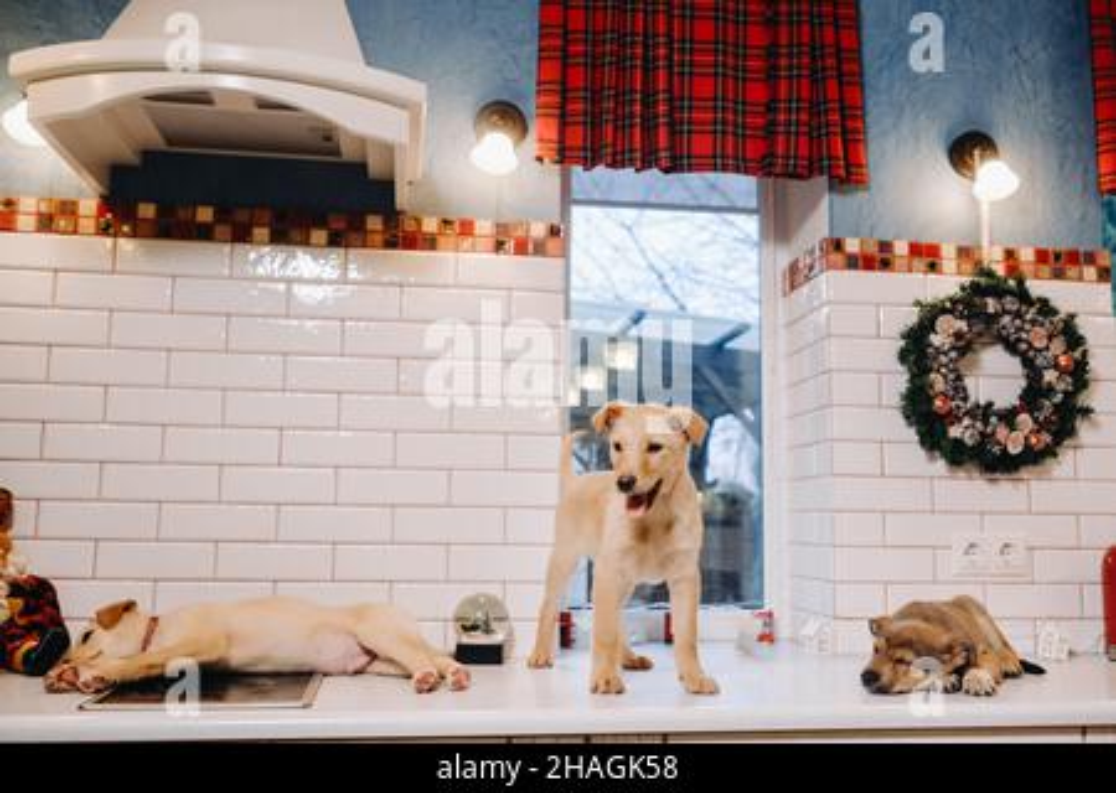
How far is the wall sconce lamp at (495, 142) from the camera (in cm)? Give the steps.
Edges: (498, 99), (498, 175)
Real size ≈ 17.4 cm
Apparent size = 175 − 99 = 76 px
Focal length ≈ 1030 px
Depth = focal length × real size ÷ apparent size = 1030 × 17.4 ÷ 76 = 235.8 cm
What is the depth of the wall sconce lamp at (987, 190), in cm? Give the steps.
Edges: (952, 140), (992, 258)
Real size ≈ 30.2 cm
Apparent size = √((992 − 952)² + (258 − 140)²) = 125 px
Depth = focal length × real size ÷ apparent size = 1030 × 30.2 ÷ 125 = 248.8 cm
